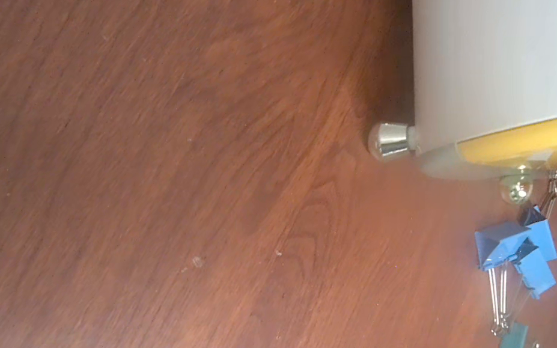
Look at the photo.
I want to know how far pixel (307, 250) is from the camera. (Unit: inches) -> Approx. 9.4 in.
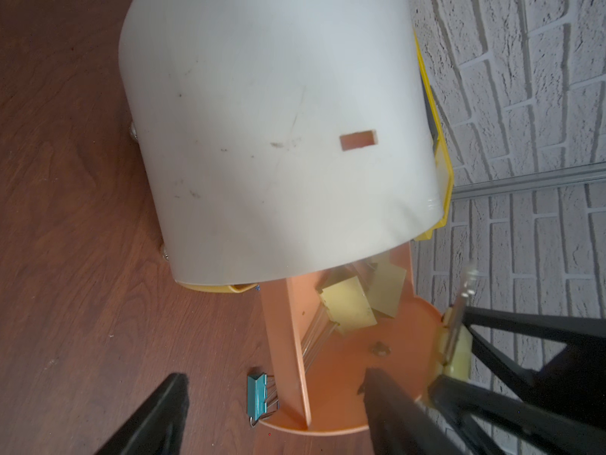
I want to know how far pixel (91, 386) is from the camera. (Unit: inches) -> Approx. 8.7 in.
